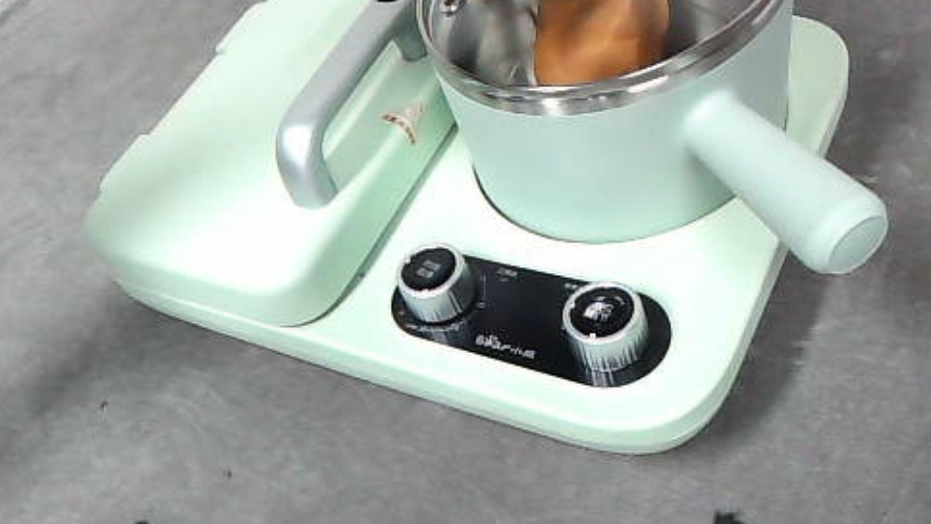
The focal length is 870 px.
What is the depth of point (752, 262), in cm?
36.8
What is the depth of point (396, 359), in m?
0.397
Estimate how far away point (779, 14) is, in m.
0.340
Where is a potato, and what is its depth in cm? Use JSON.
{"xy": [600, 18], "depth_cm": 36.4}
